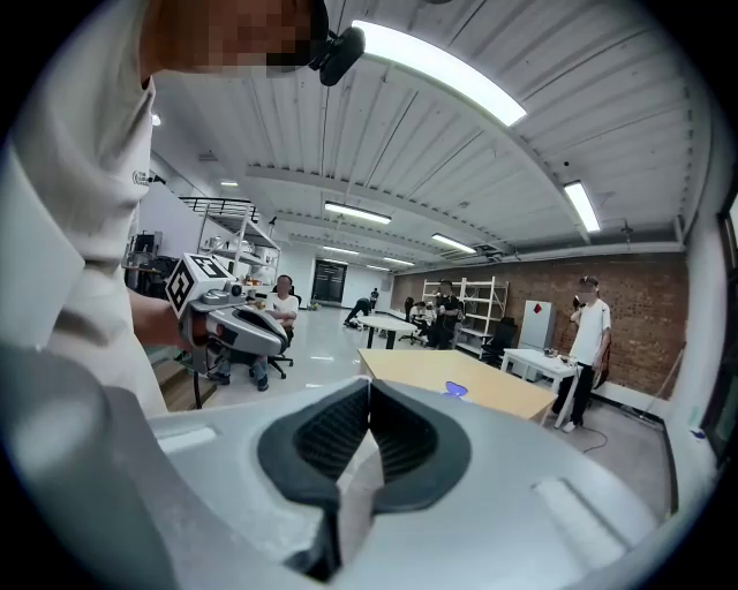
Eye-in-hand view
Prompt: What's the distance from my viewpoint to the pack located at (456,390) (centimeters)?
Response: 71.6 cm

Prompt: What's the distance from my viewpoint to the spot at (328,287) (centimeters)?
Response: 590.5 cm

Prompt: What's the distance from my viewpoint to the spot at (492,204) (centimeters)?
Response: 233.8 cm

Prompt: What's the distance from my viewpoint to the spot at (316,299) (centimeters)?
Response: 583.4 cm

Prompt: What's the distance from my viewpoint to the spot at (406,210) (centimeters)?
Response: 284.8 cm

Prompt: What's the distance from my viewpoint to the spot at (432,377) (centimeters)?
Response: 97.6 cm

